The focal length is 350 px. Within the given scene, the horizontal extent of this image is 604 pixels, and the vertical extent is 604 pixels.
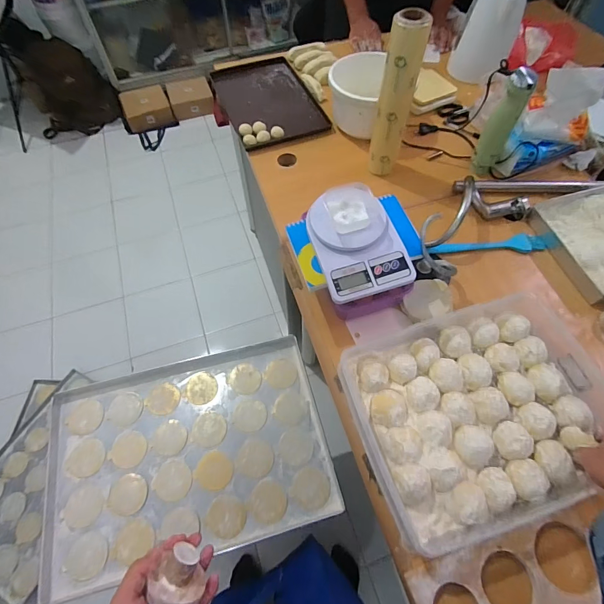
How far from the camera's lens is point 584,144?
837 millimetres

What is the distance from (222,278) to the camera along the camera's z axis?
1598 millimetres

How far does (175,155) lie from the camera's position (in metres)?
1.997

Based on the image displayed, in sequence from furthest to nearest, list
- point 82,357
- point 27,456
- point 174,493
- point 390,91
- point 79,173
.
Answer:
point 79,173
point 82,357
point 27,456
point 174,493
point 390,91

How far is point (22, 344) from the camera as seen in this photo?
56.07 inches

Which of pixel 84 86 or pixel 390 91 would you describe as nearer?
pixel 390 91

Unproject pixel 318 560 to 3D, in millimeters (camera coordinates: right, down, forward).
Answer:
(28, 461, 648)

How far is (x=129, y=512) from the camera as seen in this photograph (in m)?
0.744

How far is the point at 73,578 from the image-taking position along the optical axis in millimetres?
698

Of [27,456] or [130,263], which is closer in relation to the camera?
[27,456]

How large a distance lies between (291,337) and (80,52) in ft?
7.339

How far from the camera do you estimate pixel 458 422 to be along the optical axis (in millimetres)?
551

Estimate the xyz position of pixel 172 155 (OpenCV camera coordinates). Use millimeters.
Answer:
(-750, -844, 2000)

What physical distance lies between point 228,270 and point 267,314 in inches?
11.99

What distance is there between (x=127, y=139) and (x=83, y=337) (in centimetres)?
124.3

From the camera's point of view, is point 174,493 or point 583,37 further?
point 583,37

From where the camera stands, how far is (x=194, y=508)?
751mm

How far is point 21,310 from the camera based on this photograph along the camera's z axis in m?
1.517

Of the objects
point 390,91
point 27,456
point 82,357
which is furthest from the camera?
point 82,357

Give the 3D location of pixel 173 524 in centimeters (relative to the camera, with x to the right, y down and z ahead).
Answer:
(-26.8, 45.8, 73.7)

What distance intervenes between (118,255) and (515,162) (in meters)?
1.595

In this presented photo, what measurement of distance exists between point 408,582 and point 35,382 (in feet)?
4.714

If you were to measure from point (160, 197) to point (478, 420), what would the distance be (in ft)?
6.003
